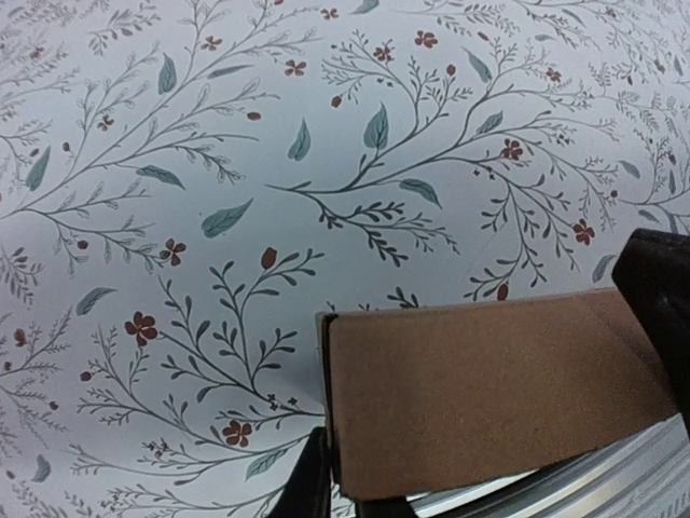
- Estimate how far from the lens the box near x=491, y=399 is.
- Roughly 7.7 centimetres from the viewpoint.
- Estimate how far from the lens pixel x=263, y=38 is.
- Roughly 21.1 centimetres from the viewpoint.
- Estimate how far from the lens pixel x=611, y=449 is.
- Roughly 18.8 centimetres from the viewpoint.
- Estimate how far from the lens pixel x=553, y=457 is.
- Roughly 6.8 centimetres from the viewpoint.
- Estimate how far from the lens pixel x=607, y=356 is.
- Roughly 8.2 centimetres from the viewpoint.
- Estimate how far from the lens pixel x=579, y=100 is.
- Roughly 22.5 centimetres from the viewpoint.
